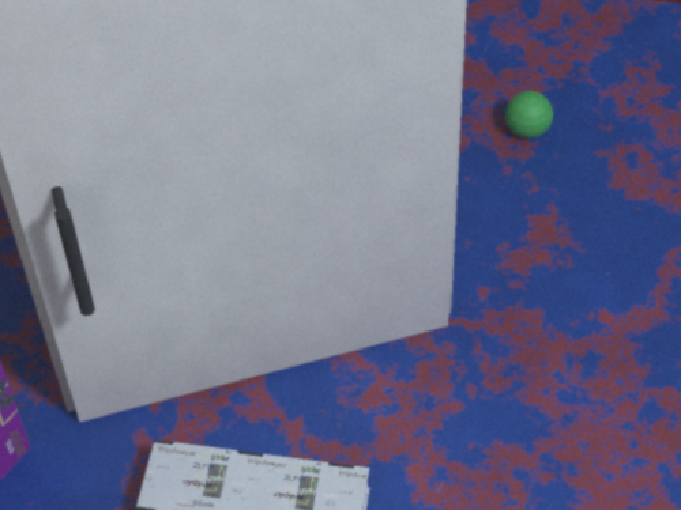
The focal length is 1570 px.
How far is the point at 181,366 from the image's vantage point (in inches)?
49.18

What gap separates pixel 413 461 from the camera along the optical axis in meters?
1.239

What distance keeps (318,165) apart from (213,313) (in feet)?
0.548

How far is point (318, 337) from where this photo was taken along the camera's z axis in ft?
4.181

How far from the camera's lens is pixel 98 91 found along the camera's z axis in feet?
3.263

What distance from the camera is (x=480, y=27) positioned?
1540 millimetres

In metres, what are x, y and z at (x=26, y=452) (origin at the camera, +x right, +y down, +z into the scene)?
(-0.252, 0.159, 1.253)

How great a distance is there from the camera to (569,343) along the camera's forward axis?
130.6cm

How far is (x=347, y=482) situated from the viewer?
1.194m

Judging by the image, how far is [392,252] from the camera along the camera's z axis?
1.216 meters

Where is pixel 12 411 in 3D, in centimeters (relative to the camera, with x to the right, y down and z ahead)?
(-25.3, 12.1, 120.6)

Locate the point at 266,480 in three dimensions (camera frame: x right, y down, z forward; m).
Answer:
(-0.057, 0.173, 1.196)

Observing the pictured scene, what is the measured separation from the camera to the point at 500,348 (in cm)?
130.4
